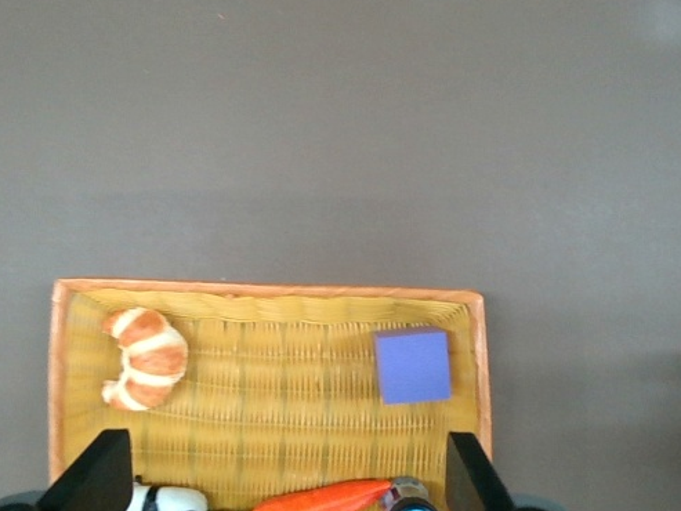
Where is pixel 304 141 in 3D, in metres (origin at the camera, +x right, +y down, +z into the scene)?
(-0.038, -0.118, 0.557)

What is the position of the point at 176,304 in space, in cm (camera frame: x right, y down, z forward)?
(-15.9, 4.7, 51.1)

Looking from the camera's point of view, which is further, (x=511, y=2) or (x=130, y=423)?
(x=511, y=2)

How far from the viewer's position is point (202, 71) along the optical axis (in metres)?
0.558

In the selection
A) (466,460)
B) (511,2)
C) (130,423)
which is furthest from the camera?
(511,2)

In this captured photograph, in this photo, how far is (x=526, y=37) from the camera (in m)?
0.569

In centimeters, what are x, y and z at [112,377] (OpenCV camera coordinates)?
(-23.0, 12.3, 52.9)

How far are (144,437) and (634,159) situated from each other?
0.580 metres

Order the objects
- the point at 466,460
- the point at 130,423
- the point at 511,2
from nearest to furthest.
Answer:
the point at 466,460, the point at 130,423, the point at 511,2

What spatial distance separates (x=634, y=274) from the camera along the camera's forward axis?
0.559 meters

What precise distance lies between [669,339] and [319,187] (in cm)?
39.1

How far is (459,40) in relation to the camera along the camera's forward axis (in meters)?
0.567

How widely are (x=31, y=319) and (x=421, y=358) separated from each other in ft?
1.308

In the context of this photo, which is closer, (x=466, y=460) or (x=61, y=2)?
(x=466, y=460)

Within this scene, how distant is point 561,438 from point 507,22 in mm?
435

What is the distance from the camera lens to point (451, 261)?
0.554 metres

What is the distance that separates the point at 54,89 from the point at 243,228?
0.250m

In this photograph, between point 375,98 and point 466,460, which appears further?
point 375,98

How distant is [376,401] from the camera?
0.539 metres

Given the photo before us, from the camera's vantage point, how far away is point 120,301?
0.510m

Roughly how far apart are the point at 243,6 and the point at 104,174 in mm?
230

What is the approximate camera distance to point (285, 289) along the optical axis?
1.589 ft

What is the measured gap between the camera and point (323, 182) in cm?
55.5
